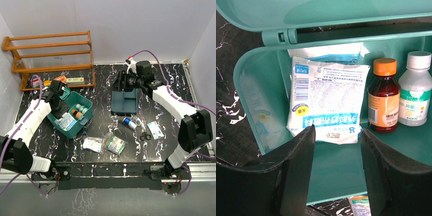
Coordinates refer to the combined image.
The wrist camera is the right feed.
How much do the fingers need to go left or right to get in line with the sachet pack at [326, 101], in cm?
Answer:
Left: 1.4 cm.
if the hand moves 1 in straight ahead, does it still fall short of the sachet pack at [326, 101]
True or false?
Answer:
True.
